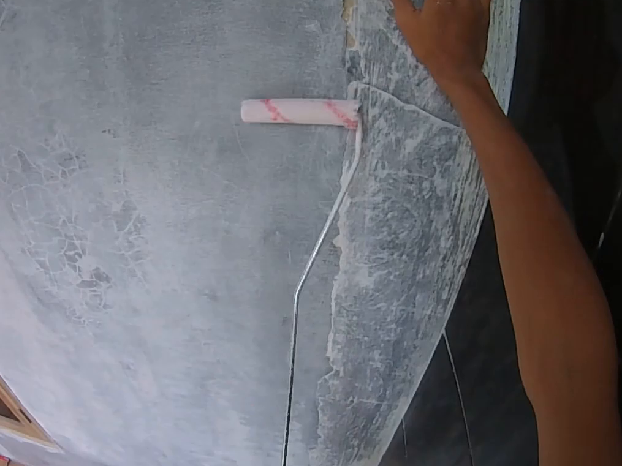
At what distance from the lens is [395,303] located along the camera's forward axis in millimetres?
520

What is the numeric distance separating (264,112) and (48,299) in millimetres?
502

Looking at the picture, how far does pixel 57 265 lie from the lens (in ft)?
1.630

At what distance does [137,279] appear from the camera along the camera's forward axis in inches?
20.00

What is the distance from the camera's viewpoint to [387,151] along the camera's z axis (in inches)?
15.90

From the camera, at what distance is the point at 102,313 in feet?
1.807

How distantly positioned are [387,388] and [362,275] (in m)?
0.264

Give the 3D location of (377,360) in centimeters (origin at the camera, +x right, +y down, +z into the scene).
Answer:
(11.2, 20.5, 58.5)

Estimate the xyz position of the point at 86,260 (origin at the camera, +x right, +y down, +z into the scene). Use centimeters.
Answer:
(-33.4, 3.2, 49.2)

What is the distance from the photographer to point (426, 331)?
545 millimetres

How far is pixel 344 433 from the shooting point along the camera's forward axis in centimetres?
71.8

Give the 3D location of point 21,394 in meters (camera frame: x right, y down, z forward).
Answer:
(-0.821, 0.437, 0.766)

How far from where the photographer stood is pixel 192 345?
58.3 cm

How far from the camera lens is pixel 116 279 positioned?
0.511 metres

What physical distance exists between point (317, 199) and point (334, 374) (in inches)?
12.92
